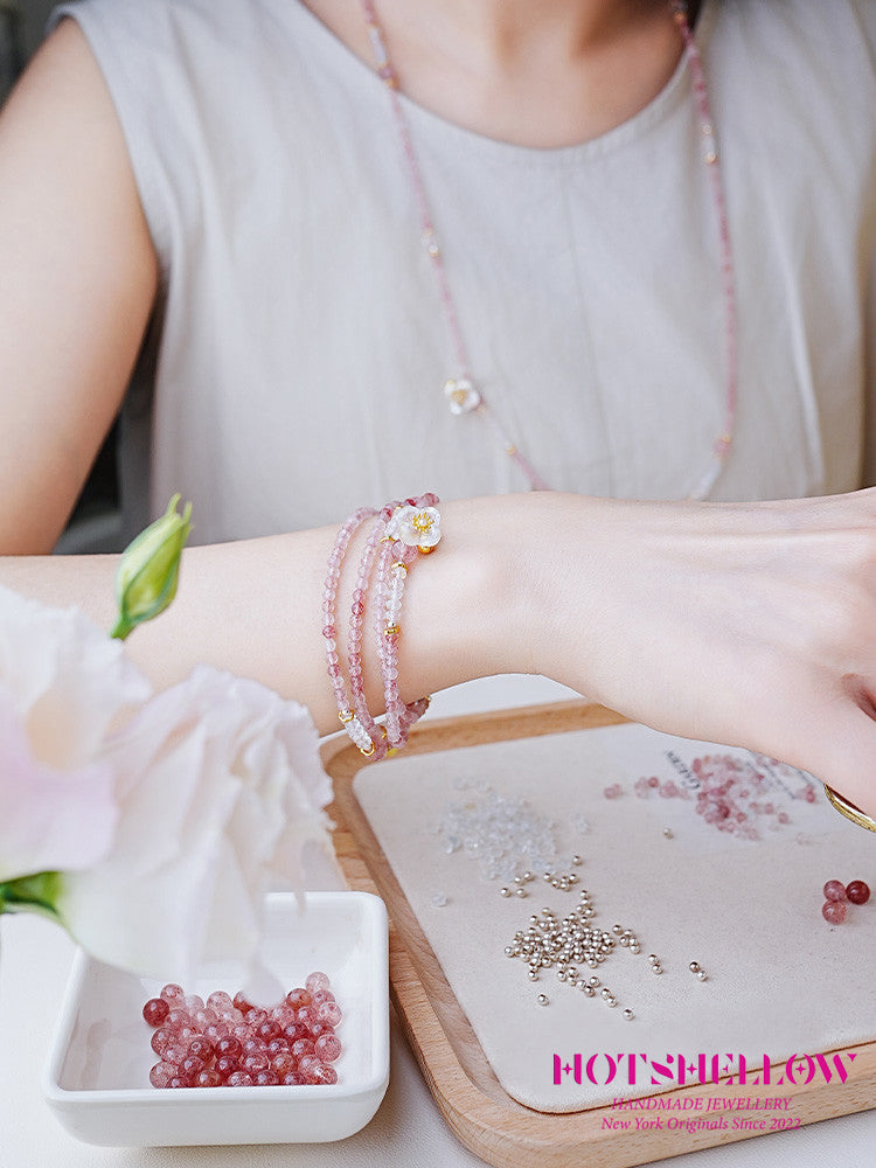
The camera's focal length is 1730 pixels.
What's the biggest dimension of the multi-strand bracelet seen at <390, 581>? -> about 2.9 inches
